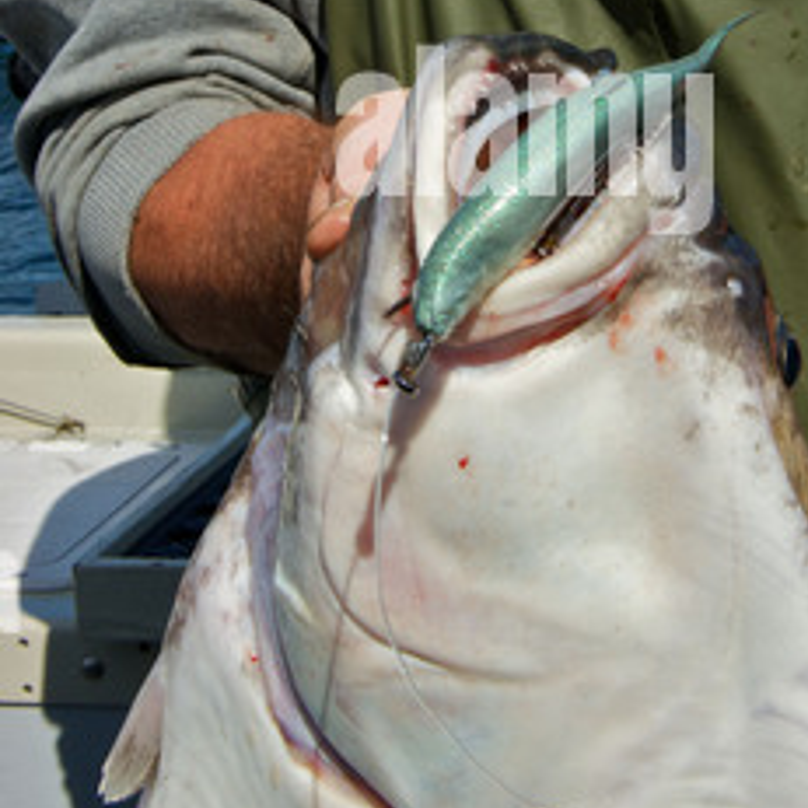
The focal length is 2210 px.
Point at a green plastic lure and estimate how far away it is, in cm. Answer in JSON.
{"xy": [529, 197], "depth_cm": 64.8}
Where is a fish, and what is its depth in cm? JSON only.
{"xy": [529, 589], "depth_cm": 68.2}
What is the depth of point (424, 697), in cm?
70.0
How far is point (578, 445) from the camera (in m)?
0.669
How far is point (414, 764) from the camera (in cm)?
71.0
